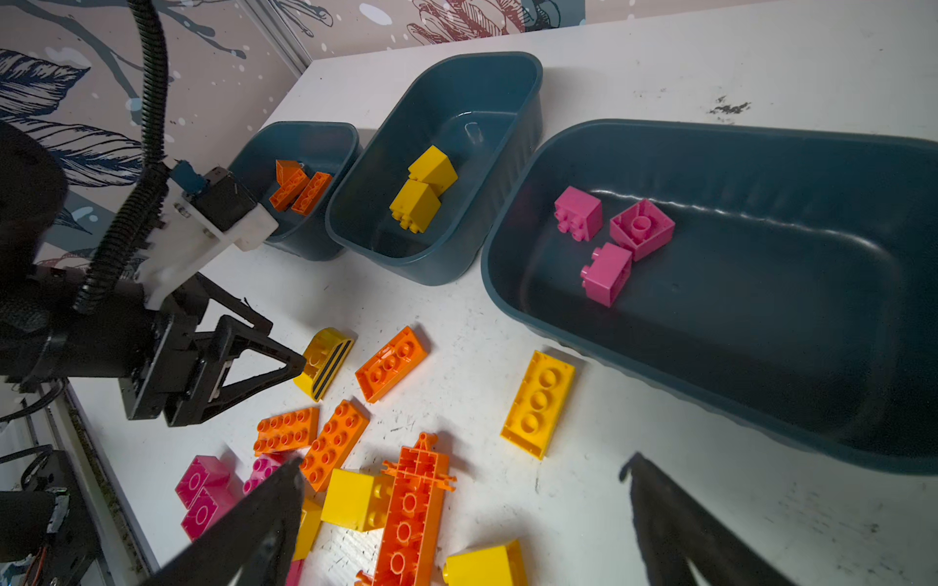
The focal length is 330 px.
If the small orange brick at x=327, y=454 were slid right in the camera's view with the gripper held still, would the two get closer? yes
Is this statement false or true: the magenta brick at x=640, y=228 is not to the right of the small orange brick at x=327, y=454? false
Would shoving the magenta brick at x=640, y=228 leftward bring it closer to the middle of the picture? yes
